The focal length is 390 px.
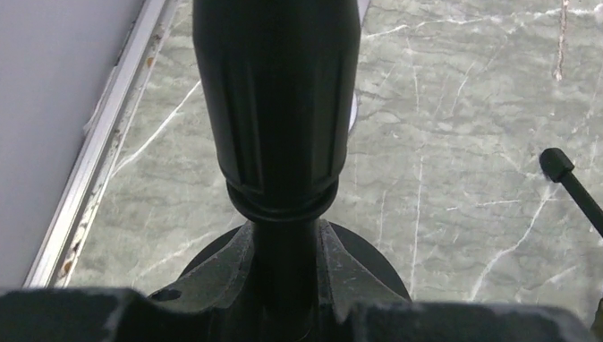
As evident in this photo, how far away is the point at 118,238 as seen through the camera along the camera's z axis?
0.224 m

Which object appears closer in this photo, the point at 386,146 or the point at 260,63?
the point at 260,63

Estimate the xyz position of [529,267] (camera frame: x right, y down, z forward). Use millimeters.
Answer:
(142, 60, 235)

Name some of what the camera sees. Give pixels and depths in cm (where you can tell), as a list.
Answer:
- thick ribbed cylinder (276, 80): 6.6 cm
- round black disc (374, 263)

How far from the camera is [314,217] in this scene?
9.3 cm

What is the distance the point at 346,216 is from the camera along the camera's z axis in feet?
0.776

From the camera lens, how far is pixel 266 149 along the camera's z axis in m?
0.076

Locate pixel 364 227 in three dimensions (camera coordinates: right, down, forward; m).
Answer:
(0.039, 0.035, 0.235)

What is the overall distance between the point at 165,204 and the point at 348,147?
0.118m

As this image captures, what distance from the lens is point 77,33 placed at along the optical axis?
246 mm

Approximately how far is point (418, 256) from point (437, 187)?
1.83 inches

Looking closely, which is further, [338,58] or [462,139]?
[462,139]

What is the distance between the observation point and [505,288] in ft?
0.753

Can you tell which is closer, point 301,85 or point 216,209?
point 301,85

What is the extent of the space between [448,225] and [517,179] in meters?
0.060

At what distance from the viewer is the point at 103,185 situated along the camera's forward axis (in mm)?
235

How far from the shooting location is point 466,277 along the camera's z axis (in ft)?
0.755

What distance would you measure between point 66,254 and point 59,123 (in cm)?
8.2
